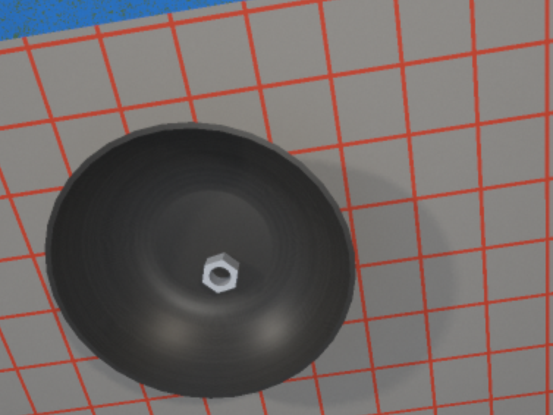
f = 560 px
* **the bowl seen at (163, 242) depth estimate:** 34 cm
* **estimated depth of the nut seen at (216, 280):** 34 cm
* **measured depth of pixel (78, 176):** 29 cm
